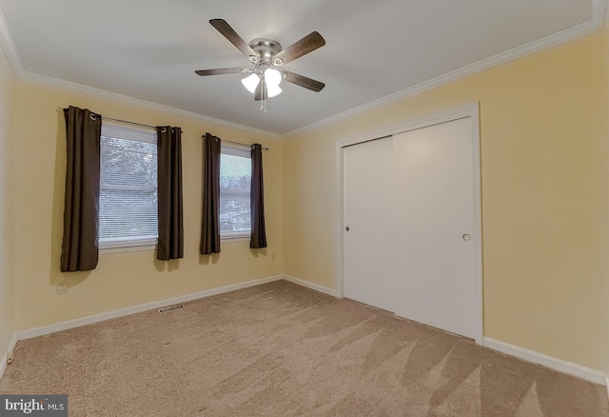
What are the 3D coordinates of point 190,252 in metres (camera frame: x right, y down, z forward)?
(-1.52, 0.59, 3.56)

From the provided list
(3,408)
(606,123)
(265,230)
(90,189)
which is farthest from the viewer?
(265,230)

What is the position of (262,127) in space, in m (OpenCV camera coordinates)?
(-0.66, -1.27, 4.14)

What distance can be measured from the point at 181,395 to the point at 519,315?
2606 millimetres

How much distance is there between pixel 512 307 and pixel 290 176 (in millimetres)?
3268

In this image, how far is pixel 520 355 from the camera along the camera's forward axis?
2139mm

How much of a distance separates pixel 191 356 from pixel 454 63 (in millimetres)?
3381

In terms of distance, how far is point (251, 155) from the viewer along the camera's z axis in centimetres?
415

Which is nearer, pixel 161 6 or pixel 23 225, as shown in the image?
pixel 161 6

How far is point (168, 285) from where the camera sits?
338 centimetres

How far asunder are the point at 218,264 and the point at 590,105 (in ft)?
13.4

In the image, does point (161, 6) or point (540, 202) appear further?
point (540, 202)

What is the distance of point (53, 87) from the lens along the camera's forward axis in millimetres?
2652

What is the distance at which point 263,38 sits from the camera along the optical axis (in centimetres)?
199

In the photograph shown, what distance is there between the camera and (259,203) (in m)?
4.13

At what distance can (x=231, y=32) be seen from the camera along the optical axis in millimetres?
1580

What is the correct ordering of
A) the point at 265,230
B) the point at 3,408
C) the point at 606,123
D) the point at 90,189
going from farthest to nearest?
the point at 265,230
the point at 90,189
the point at 606,123
the point at 3,408

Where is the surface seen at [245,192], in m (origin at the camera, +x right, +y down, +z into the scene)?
(-0.93, -0.25, 4.18)

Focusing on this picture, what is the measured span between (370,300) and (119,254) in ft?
9.88

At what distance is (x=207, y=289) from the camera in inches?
146

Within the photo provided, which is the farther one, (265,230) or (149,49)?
(265,230)

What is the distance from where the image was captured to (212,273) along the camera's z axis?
3.76 m

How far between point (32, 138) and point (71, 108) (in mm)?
448
